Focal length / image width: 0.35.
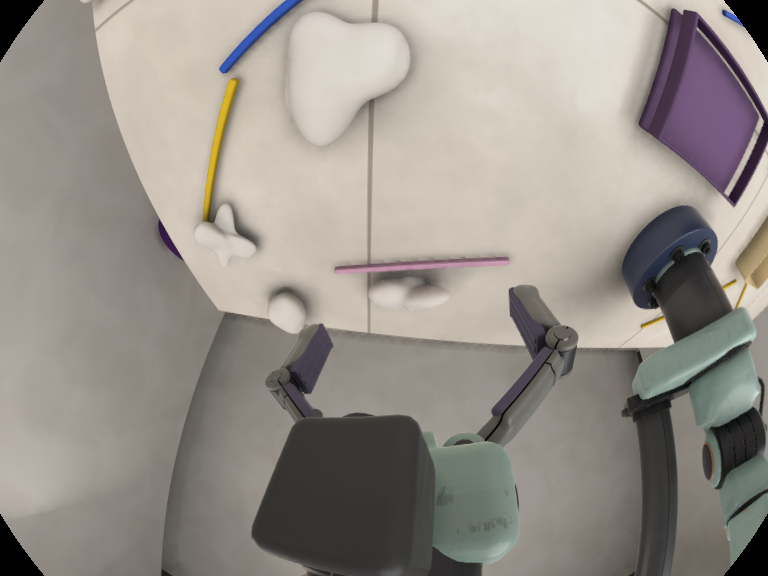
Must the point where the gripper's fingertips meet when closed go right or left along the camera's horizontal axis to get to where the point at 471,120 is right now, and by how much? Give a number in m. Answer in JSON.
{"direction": "right", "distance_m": 0.057}

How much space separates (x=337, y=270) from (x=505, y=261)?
208 millimetres

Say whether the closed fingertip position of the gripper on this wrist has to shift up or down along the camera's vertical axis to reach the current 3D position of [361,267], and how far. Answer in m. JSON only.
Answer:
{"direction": "up", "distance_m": 0.041}

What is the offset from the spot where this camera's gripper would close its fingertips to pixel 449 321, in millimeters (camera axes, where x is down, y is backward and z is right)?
(39, -296, 91)

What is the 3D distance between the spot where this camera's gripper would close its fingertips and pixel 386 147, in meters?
0.163

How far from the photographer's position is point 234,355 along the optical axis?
1.973m

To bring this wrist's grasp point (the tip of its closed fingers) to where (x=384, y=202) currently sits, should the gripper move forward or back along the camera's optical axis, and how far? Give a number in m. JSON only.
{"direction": "forward", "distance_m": 0.133}

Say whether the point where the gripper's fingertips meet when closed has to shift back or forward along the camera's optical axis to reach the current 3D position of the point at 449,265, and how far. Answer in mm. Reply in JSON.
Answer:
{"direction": "forward", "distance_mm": 182}

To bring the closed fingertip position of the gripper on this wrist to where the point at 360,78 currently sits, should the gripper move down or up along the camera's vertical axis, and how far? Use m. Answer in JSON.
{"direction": "up", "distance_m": 0.157}

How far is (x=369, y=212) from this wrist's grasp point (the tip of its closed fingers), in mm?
175

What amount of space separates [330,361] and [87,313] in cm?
169.2

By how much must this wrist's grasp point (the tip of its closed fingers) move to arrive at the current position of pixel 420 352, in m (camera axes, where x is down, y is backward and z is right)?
(0.503, -1.973, 0.278)

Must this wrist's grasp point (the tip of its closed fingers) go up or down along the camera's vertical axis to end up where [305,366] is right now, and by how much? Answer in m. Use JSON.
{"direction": "down", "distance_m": 0.019}

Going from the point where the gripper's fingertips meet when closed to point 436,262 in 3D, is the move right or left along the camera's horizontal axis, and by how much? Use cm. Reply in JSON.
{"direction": "right", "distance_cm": 4.7}

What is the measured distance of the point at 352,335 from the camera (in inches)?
85.37

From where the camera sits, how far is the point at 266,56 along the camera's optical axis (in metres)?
0.146

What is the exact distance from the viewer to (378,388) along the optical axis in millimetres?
1904

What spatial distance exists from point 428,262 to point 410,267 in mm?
22

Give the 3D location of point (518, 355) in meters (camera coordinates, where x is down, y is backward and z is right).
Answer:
(0.590, -2.095, 1.176)

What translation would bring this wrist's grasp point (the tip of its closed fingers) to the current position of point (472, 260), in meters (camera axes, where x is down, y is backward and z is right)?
(-0.047, -0.176, 0.089)
